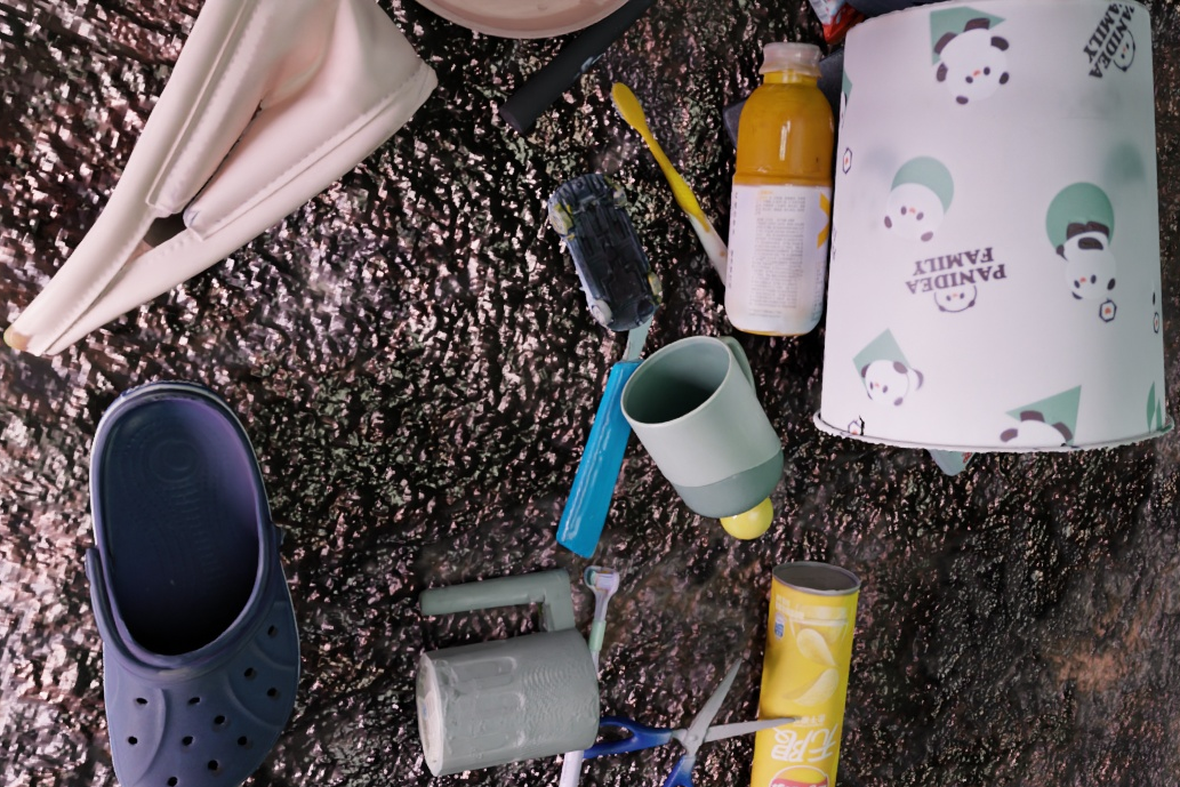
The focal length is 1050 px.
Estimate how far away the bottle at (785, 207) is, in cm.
70.5
